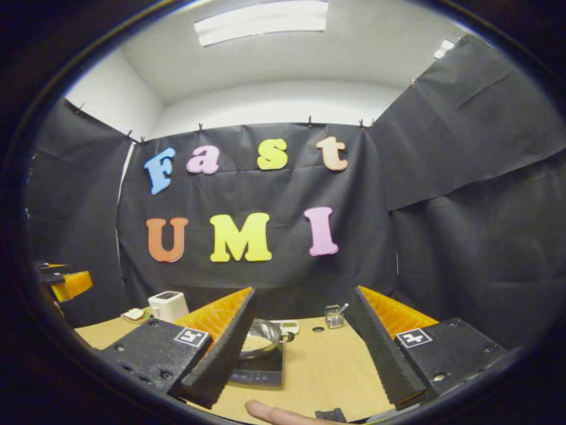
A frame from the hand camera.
<question>How far is the surface at column 190, row 252 from where the picture was taken, in cm?</question>
<answer>103.2 cm.</answer>
<question>Can you tell how far the surface at column 195, row 158 is from the camera, in cm?</question>
<answer>122.7 cm.</answer>
<question>i need the depth for the surface at column 423, row 268
Answer in cm.</question>
<answer>68.5 cm.</answer>
<question>What's the distance to the surface at column 377, row 251 from the camera position, in cm?</question>
<answer>95.9 cm.</answer>
<question>How far does the camera sit from the surface at column 279, row 241, in cm?</question>
<answer>105.6 cm.</answer>
